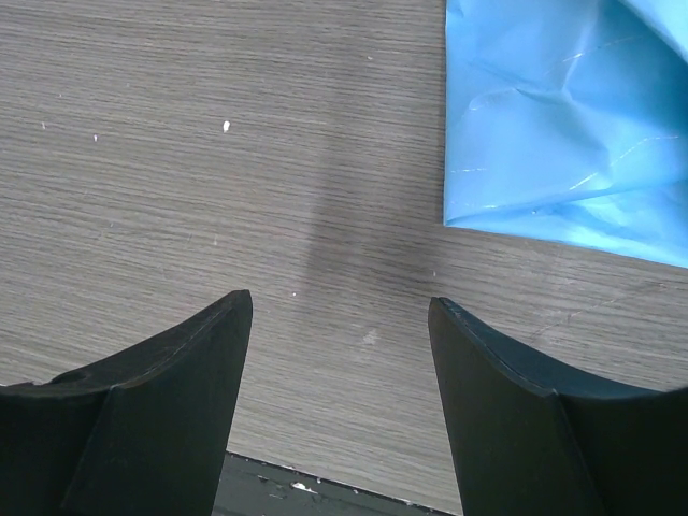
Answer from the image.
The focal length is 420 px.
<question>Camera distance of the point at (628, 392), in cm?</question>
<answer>Its depth is about 7.0 cm.</answer>
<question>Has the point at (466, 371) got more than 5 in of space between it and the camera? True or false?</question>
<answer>false</answer>
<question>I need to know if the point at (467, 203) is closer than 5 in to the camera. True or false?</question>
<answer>false</answer>
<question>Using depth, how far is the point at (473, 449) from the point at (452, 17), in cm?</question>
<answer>Roughly 17.9 cm.</answer>
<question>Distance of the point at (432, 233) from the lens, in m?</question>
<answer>0.212 m, roughly.</answer>
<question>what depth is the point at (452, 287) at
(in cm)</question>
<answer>21.5 cm, roughly.</answer>
